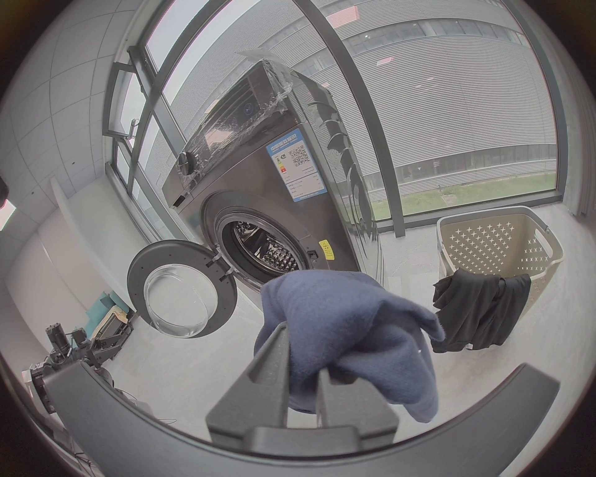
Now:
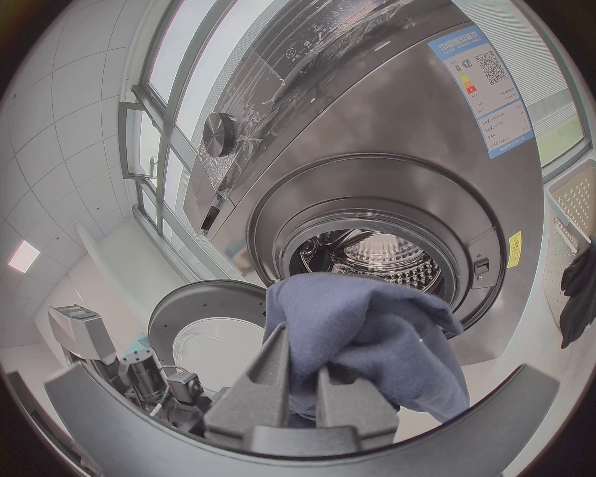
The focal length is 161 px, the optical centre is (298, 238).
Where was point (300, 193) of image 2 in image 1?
[223, 200]
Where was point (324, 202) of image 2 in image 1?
[233, 207]
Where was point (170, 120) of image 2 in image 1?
[158, 89]
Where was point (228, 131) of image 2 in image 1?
[190, 164]
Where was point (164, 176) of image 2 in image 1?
[142, 139]
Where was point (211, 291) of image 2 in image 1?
[175, 246]
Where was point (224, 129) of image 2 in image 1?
[189, 163]
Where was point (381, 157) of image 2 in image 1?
[250, 194]
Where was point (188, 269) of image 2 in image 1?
[151, 230]
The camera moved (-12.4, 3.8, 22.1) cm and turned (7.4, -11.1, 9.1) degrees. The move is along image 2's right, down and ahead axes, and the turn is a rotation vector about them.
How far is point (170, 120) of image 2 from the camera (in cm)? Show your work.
In image 1: (158, 89)
Lens distortion: too large to triangulate
Depth ≈ 110.4 cm
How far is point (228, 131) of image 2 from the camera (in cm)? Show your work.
In image 1: (190, 164)
Lens distortion: too large to triangulate
Depth ≈ 16.8 cm
